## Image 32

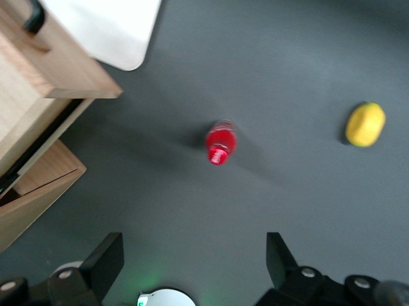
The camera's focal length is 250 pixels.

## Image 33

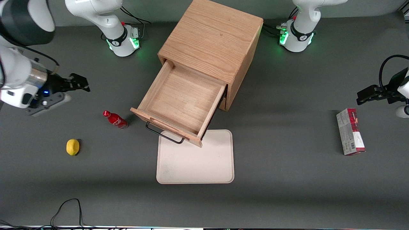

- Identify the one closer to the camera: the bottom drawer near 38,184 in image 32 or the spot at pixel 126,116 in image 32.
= bottom drawer near 38,184 in image 32
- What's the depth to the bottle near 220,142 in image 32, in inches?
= 14.9
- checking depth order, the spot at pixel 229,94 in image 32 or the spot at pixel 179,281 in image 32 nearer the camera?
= spot at pixel 229,94 in image 32
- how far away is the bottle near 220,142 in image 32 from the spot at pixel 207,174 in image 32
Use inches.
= 7.8
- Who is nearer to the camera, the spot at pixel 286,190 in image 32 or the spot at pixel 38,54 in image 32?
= spot at pixel 38,54 in image 32
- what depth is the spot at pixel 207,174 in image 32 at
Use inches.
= 22.2
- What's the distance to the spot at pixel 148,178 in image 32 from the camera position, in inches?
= 23.0
